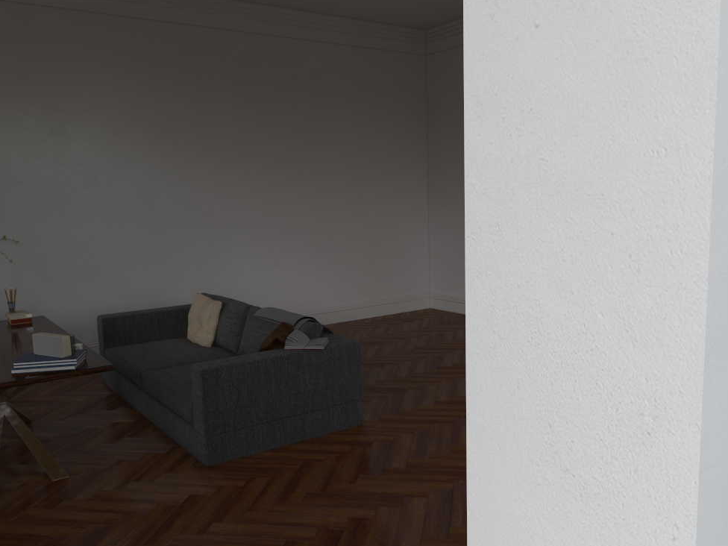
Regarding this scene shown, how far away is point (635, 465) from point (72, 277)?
719cm

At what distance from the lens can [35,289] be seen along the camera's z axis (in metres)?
6.81

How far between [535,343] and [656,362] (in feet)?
0.47

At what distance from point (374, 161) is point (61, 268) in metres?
4.25

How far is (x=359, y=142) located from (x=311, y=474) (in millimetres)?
5757

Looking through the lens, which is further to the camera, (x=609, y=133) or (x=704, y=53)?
(x=609, y=133)

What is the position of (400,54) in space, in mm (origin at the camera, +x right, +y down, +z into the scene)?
(513, -3023, 9255)

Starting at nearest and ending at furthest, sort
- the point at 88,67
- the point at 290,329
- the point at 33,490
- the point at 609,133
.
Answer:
the point at 609,133, the point at 33,490, the point at 290,329, the point at 88,67

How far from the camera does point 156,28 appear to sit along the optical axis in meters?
7.32

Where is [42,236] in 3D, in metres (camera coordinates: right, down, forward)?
(-3.29, -0.38, 6.82)

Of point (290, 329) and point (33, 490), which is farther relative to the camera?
point (290, 329)

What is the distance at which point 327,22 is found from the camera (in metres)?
8.51

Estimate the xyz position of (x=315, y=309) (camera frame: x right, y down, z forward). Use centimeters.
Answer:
(-64, 49, 876)

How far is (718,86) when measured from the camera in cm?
111

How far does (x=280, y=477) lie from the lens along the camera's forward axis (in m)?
4.03

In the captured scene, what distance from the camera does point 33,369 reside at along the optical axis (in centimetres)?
379

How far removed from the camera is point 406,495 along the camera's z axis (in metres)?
3.74

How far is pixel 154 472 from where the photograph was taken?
417cm

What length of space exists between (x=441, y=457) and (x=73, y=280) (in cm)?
464

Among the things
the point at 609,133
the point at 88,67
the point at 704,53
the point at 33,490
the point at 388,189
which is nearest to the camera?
the point at 704,53

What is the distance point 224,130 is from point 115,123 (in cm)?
124

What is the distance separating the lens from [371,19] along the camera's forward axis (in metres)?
8.80
